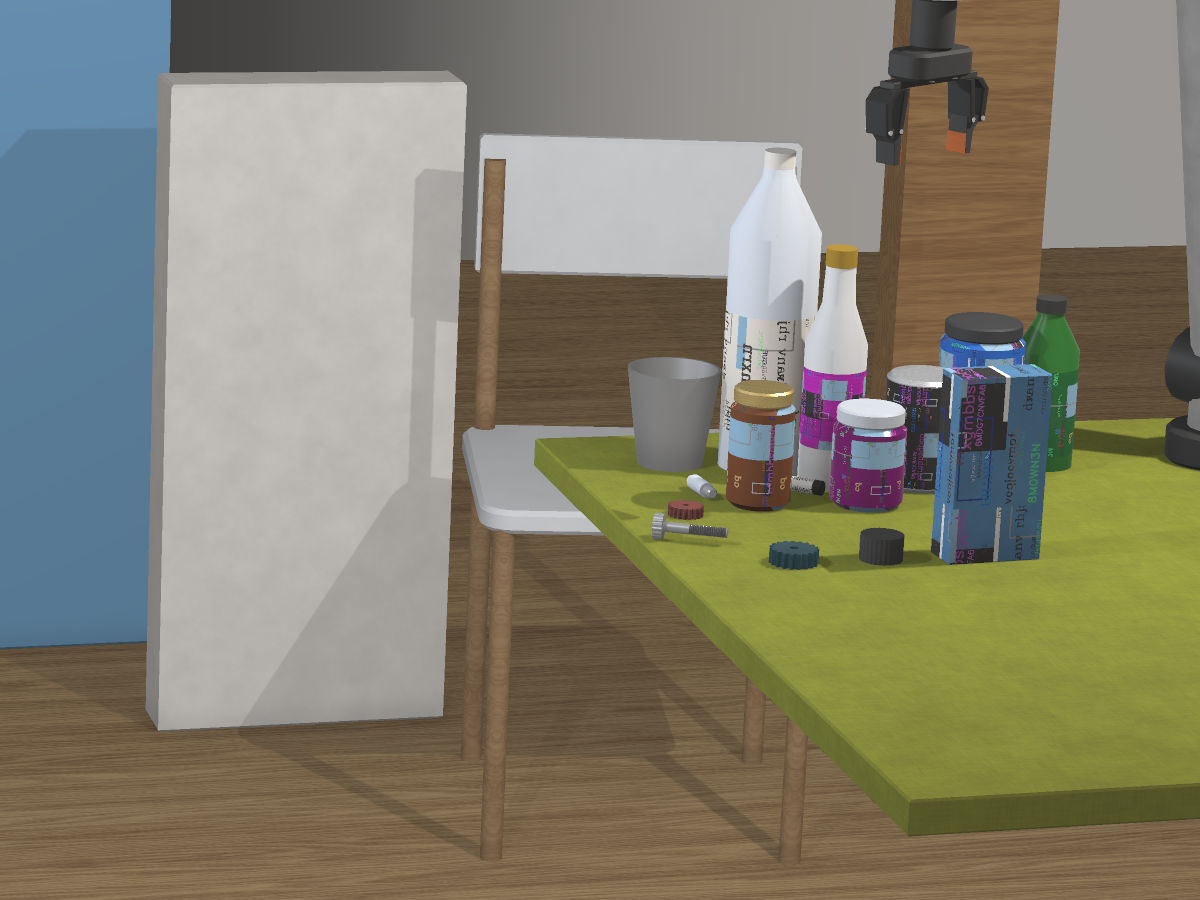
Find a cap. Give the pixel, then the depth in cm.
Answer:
(881, 546), 401.0 cm

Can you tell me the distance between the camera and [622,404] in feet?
25.731

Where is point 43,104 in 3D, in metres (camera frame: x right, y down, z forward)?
(-0.768, -0.477, 6.148)

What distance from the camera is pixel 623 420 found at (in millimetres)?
7736

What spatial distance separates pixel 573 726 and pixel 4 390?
929mm

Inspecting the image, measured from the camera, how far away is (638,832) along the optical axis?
18.802 feet

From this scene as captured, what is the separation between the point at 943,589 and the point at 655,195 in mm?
1917

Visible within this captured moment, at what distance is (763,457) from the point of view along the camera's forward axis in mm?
4148

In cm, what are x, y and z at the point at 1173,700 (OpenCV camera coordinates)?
(47.3, 20.7, 367.4)

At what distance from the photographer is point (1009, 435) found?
157.95 inches

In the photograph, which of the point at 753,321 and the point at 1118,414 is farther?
the point at 1118,414

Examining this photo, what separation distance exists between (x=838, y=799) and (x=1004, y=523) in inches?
74.68

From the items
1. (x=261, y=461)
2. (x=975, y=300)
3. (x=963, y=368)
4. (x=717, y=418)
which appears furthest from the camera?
(x=717, y=418)

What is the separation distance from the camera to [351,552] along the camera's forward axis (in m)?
6.032

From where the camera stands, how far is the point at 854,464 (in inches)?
164.05

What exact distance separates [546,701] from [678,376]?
1944mm

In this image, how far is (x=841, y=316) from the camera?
4214mm

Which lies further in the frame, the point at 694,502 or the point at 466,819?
the point at 466,819
